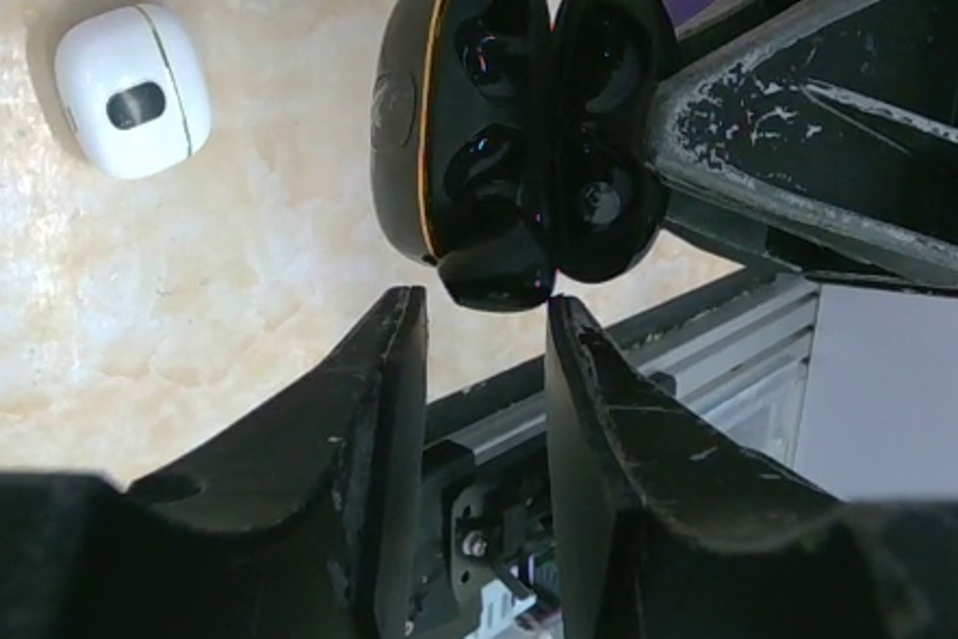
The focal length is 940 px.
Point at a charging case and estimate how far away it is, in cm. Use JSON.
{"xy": [126, 61], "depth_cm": 28.8}
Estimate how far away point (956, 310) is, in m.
0.686
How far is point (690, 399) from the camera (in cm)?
65.2
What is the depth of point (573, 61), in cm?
16.0
